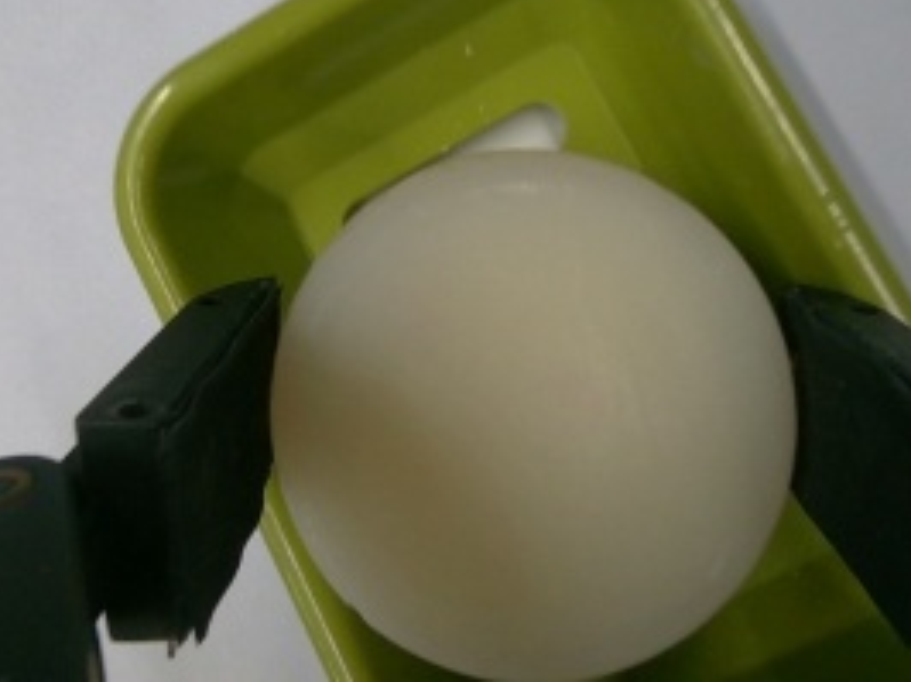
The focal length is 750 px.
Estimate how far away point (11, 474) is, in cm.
6.6
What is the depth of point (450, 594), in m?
0.073
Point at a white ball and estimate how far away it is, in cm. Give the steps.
Position in the image: (535, 399)
Endpoints: (275, 414), (792, 414)
Span in pixels = 792 - 275 = 517 px
Actual span ≈ 5.4 cm
Depth = focal length * actual span / span in pixels = 750 * 5.4 / 517 = 7.8 cm
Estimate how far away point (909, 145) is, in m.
0.123
